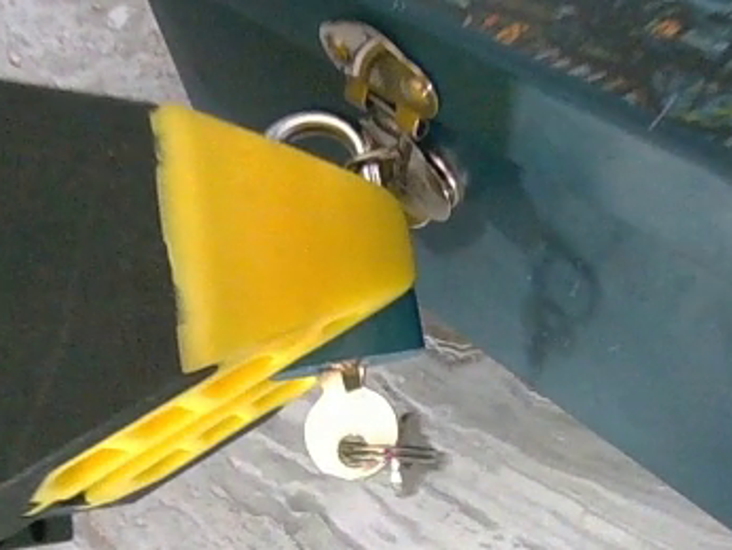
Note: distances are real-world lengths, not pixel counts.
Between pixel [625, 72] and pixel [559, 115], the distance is 8 mm.
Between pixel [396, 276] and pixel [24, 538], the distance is 87 mm.
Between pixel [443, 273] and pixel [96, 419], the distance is 81 mm.
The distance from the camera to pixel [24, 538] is 146 mm.
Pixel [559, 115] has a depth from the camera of 100 mm.
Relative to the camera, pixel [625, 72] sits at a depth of 97 mm.
